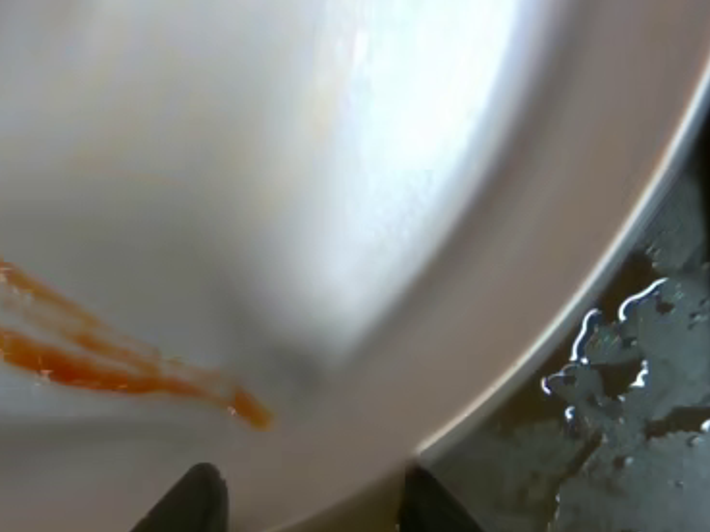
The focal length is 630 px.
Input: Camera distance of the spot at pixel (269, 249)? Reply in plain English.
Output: I'd estimate 9.7 cm.
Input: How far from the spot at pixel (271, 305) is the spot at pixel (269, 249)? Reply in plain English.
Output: 0.9 cm
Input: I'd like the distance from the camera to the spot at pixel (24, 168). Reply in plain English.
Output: About 9.2 cm.
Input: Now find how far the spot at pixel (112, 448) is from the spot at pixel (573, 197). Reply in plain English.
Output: roughly 8.6 cm
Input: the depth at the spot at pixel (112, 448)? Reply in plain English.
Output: Close to 10.5 cm.
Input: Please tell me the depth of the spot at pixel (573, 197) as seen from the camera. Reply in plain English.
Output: The camera is 9.6 cm from the spot at pixel (573, 197).
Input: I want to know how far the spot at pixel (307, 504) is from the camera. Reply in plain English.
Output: Maybe 10.6 cm.
